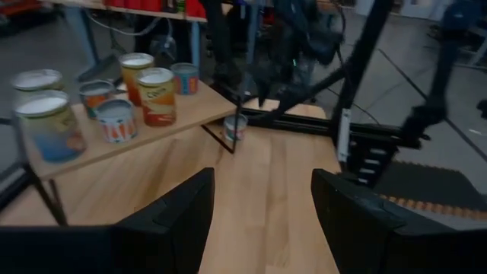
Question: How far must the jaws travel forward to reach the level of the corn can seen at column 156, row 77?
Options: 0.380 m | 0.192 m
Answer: 0.380 m

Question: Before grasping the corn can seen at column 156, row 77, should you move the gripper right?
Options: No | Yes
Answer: No

